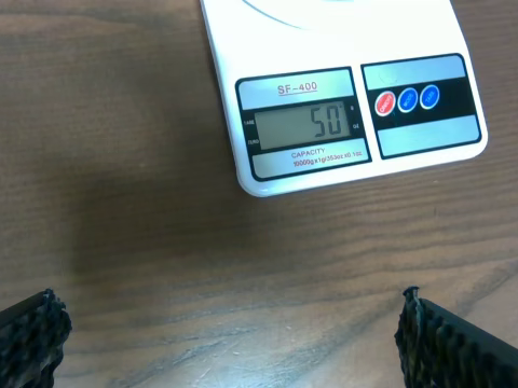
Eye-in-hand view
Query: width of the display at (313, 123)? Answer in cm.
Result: The display at (313, 123): about 2.0 centimeters.
